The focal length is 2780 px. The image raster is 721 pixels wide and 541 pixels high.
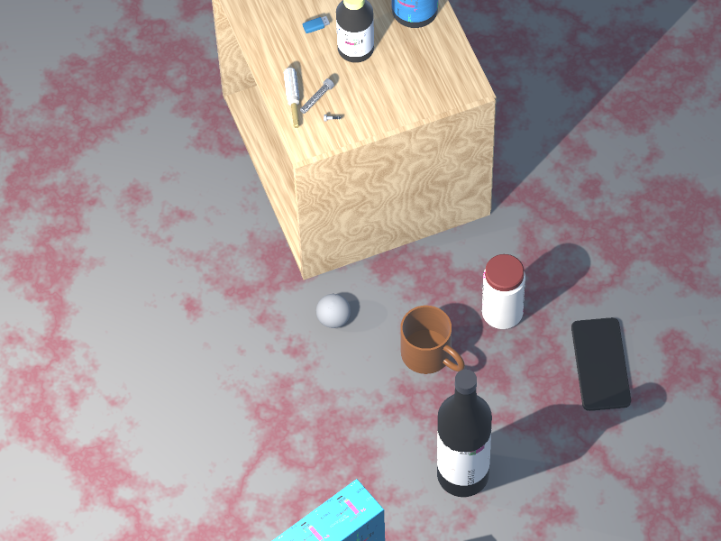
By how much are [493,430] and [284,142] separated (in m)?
0.531

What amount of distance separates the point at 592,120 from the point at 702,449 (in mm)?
587

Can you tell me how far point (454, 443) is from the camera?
12.760ft

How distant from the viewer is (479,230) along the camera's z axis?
4258mm

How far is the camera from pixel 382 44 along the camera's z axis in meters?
4.041

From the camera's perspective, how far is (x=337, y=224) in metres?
4.117

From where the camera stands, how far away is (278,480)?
4.058 metres

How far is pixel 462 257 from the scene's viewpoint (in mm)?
4235

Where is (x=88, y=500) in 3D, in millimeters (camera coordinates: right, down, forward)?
(-395, 335, 4048)

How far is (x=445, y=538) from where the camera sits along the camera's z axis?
157.78 inches

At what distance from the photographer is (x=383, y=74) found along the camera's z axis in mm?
4016

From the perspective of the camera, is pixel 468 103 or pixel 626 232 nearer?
pixel 468 103

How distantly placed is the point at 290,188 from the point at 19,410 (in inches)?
21.47

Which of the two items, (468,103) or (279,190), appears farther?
(279,190)

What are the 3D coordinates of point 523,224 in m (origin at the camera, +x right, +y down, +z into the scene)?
(0.249, -0.070, 4.261)

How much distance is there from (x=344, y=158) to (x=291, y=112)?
0.103m

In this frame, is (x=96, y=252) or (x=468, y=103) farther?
(x=96, y=252)

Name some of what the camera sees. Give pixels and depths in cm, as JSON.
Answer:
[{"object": "phone", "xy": [600, 364], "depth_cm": 413.1}, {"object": "ball", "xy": [333, 310], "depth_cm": 413.9}]
